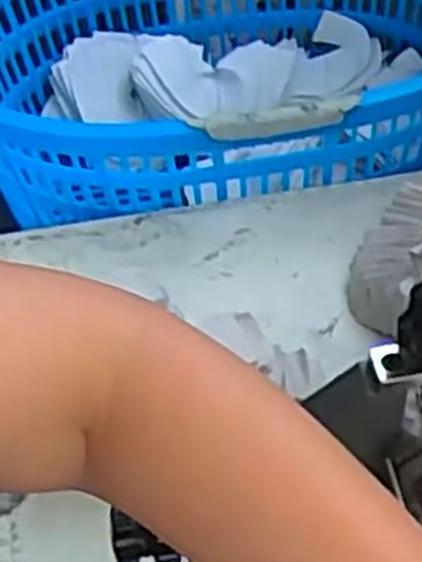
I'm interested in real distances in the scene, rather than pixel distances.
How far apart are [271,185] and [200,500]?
611mm

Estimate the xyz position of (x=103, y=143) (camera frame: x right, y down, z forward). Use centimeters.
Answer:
(-9.4, -12.2, 85.4)

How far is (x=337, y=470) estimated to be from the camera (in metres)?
0.36

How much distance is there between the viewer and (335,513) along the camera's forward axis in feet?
1.15

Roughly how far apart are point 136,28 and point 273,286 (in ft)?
1.87

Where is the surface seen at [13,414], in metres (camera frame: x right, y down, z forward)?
(-0.070, 0.048, 0.350)

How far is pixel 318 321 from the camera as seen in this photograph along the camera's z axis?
0.83 m

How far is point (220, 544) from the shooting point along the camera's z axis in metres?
0.36

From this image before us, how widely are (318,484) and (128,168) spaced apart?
1.913 ft

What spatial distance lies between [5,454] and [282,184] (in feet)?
2.03

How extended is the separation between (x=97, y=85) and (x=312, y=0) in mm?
323

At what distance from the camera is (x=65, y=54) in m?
1.25

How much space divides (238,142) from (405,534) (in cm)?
53.8

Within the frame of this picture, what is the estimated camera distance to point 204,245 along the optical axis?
904mm

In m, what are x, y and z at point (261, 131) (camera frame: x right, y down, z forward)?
(0.045, -0.133, 0.842)

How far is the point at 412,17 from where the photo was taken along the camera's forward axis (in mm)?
1250

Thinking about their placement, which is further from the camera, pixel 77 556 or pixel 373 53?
pixel 373 53

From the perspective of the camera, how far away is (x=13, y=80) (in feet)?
4.02

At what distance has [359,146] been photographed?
0.91 m
